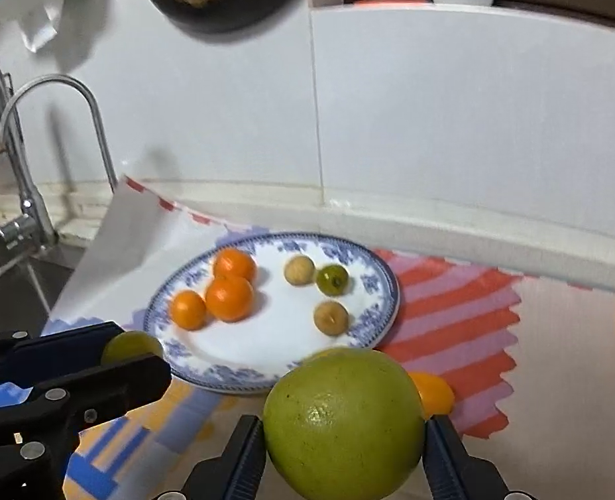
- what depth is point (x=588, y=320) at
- ~283 millimeters
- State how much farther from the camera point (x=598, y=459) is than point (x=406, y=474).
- ~81 millimeters
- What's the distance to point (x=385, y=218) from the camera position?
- ~389 millimeters
